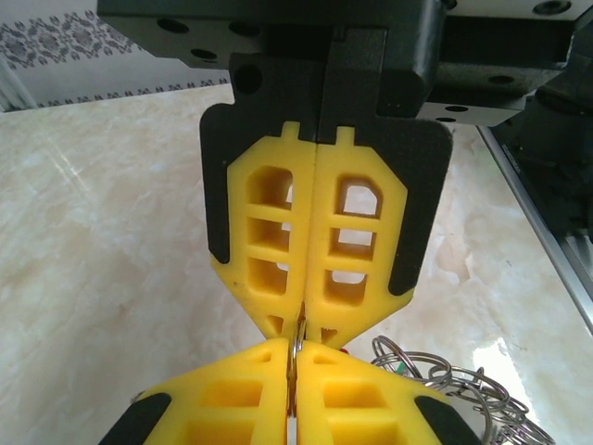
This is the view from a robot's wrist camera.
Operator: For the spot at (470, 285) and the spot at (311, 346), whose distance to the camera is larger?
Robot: That's the spot at (470, 285).
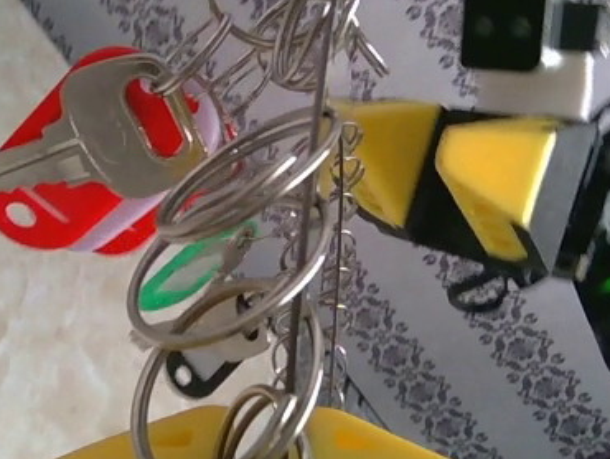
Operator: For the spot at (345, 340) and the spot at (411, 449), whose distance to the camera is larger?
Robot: That's the spot at (345, 340).
